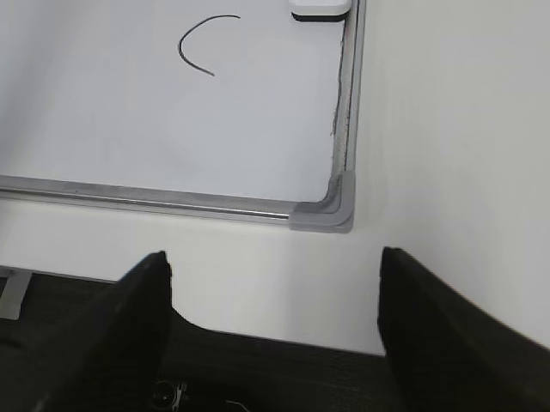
pixel [339, 164] distance to camera: 33.0cm
camera depth of pixel [119, 124]: 37.6cm
depth reading for pixel [458, 94]: 35.6cm
additional distance pixel [378, 256] beyond pixel [57, 360]: 23.7cm
distance between pixel [443, 87] and pixel [119, 124]: 28.3cm
